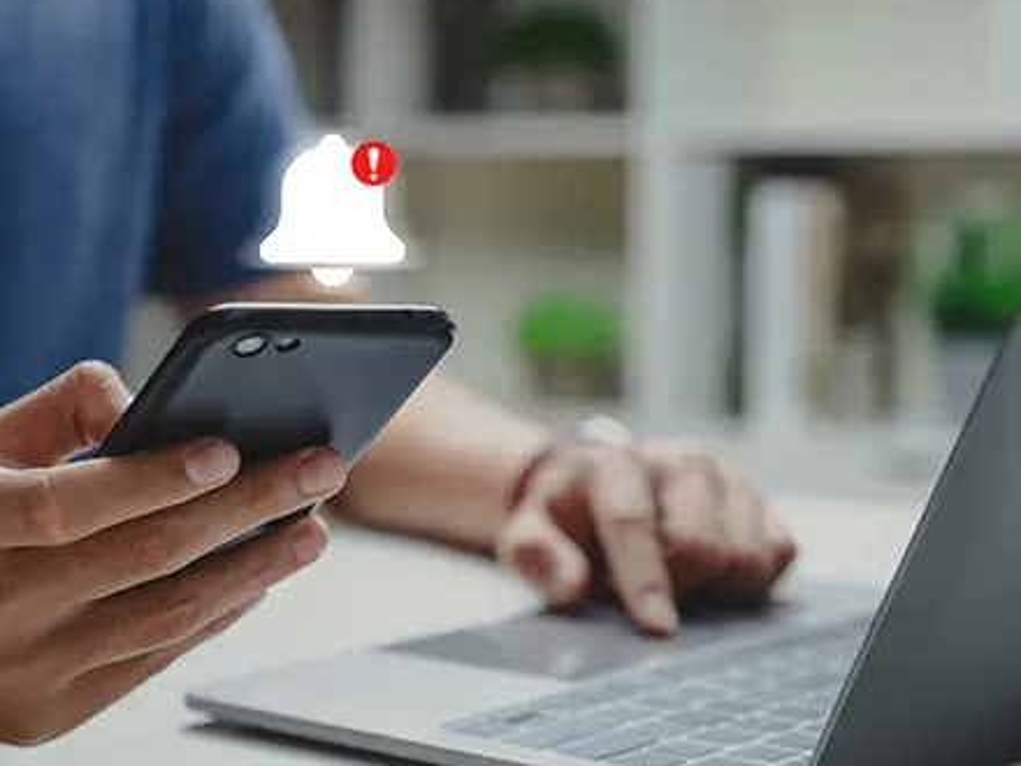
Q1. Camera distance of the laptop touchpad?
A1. It's 94.0 cm away.

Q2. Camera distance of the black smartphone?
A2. It's 78.1 cm away.

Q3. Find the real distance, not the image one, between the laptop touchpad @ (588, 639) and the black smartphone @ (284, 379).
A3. Best guess: 20.0 cm.

